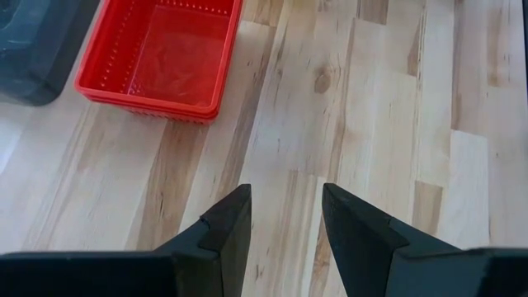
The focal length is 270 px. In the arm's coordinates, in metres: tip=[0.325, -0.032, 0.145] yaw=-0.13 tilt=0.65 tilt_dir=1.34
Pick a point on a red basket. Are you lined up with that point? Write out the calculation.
Red basket: at (153, 70)
Spot straight below the gripper: (264, 218)
Error right in the image ≈ -0.122 m
Error up in the image ≈ 0.153 m
Image right, in the arm's axes = (cos(yaw), sin(yaw)) = (cos(-0.13), sin(-0.13)) = (0.992, -0.130)
Image up, in the arm's axes = (-sin(yaw), cos(yaw)) = (0.130, 0.992)
Move = error right × image right + error up × image up = -0.122 × (0.992, -0.130) + 0.153 × (0.130, 0.992) = (-0.101, 0.168) m
Goal = tip + move = (0.325, -0.032) + (-0.101, 0.168) = (0.224, 0.136) m
Length of the move = √((-0.101)² + 0.168²) = 0.196 m
Lined up (within 0.02 m)? 0.196 ≥ 0.02, so no
